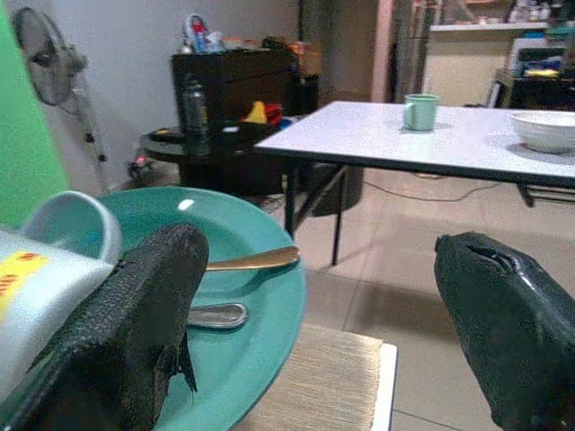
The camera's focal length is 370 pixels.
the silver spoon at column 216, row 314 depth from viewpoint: 18.7 cm.
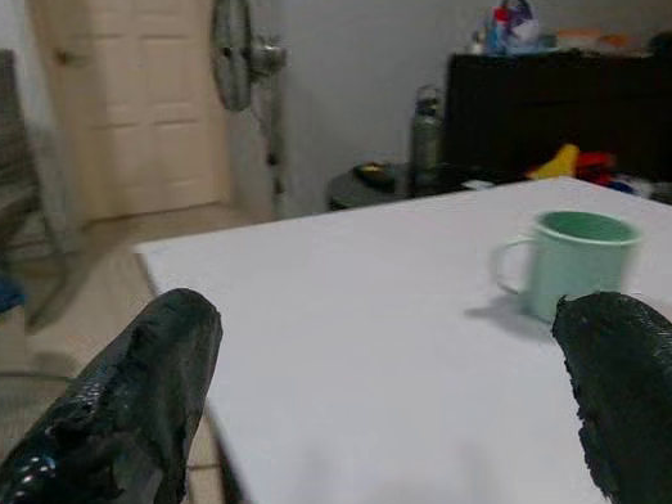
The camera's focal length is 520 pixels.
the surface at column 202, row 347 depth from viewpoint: 9.2 cm.
